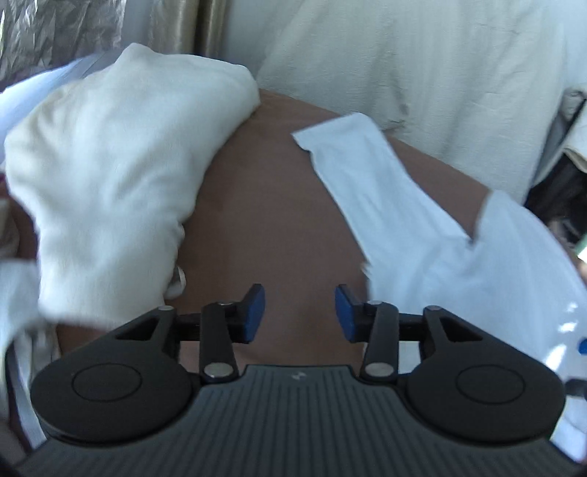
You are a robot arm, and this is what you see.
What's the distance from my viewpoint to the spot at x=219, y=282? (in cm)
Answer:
22.2cm
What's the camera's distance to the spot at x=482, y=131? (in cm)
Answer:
57.6cm
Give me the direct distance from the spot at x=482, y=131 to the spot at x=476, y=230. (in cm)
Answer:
41.2cm
